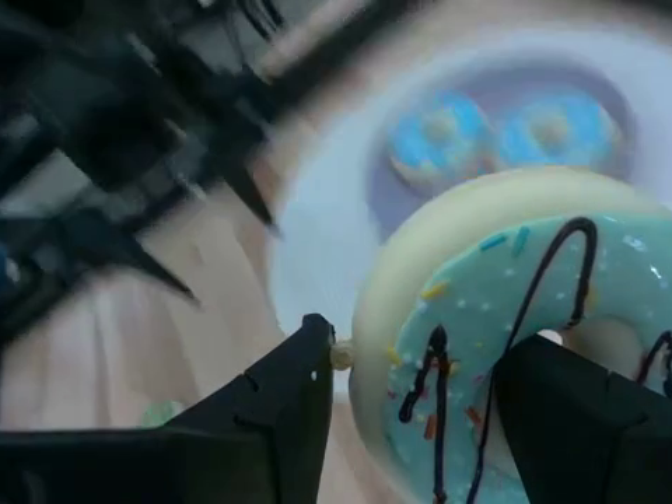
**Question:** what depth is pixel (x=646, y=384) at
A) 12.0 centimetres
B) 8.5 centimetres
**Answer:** B) 8.5 centimetres

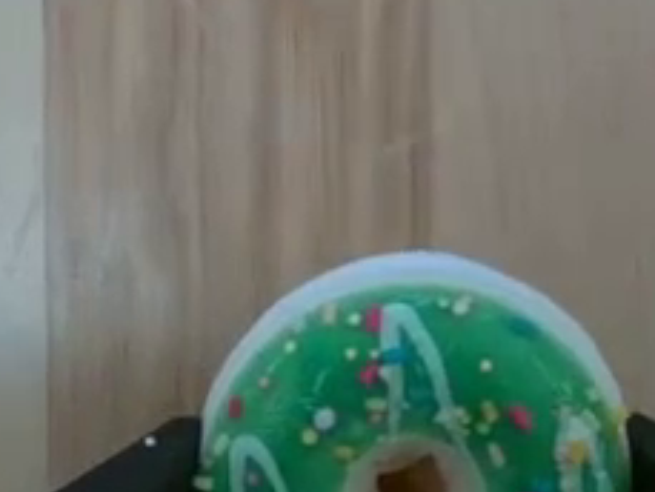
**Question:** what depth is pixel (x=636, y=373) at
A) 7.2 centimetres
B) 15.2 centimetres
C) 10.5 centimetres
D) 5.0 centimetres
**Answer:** C) 10.5 centimetres

